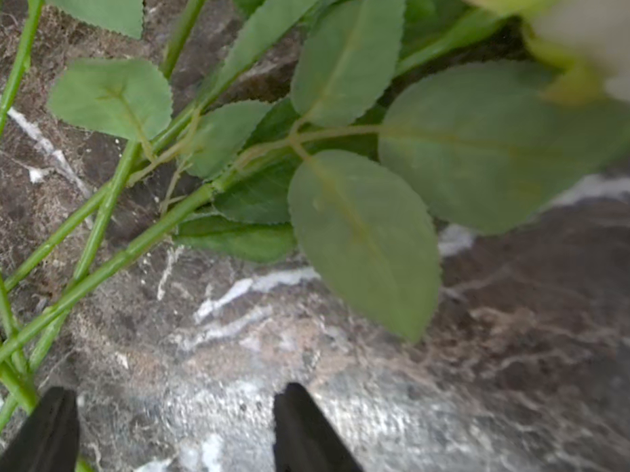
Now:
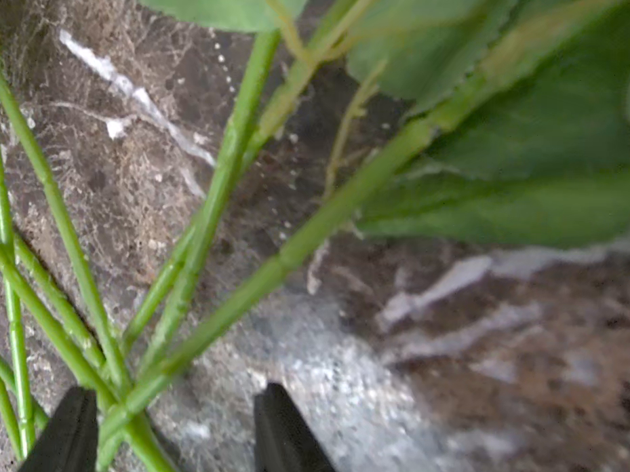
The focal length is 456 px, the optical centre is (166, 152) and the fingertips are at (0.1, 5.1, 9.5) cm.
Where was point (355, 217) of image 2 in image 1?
[173, 233]
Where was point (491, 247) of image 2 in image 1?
[250, 271]
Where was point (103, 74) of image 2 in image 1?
[31, 134]
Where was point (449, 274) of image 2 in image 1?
[232, 288]
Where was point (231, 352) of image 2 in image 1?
[104, 341]
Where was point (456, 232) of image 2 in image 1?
[217, 249]
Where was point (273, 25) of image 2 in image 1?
[138, 139]
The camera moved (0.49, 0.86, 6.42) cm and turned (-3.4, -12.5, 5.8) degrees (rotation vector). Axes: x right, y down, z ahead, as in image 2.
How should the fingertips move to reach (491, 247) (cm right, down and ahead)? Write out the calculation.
In image 1: (250, 271)
Lens distortion: small
Corrected for the turn = (250, 271) rotated by (3.4, 12.5, -5.8) degrees = (368, 235)
Disparity in x = 368 - 491 = -123 px
Pixels from centre = 368 - 166 = 202 px
Depth = (focal length · move right - pixels from centre · move ahead) / disparity = (456 · 0.49 - 202 · 6.42) / (-123) = (223.44 - 1296.84) / (-123) = -1073.4 / (-123) = 8.7 cm
Right of the camera = (x - centre x) · depth / focal length = (491 - 166) · 8.7 / 456 = 6.2 cm
Down from the camera = (y - centre y) · depth / focal length = (247 - 152) · 8.7 / 456 = 1.8 cm
From the fingertips = (right, down, depth) - fingertips = (6.2, 1.8, 8.7) - (0.1, 5.1, 9.5) = (6.1, -3.3, -0.8) cm
Would closing now pinch that exact spot? no
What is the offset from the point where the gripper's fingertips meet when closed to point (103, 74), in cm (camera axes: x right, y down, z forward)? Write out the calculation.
In image 1: (31, 134)
Lens distortion: small
Corrected for the turn = (31, 134) rotated by (3.4, 12.5, -5.8) degrees = (131, 116)
Disparity in y = 116 - 74 = 42 px
Pixels from centre = 116 - 152 = -36 px
Depth = (focal length · move down - pixels from centre · move ahead) / disparity = (456 · 0.86 - (-36) · 6.42) / 42 = (392.16 - (-231.12)) / 42 = 623.28 / 42 = 14.8 cm
Right of the camera = (x - centre x) · depth / focal length = (103 - 166) · 14.8 / 456 = -2.0 cm
Down from the camera = (y - centre y) · depth / focal length = (74 - 152) · 14.8 / 456 = -2.5 cm
From the fingertips = (right, down, depth) - fingertips = (-2.0, -2.5, 14.8) - (0.1, 5.1, 9.5) = (-2.1, -7.6, 5.3) cm
Would closing now pinch that exact spot? no
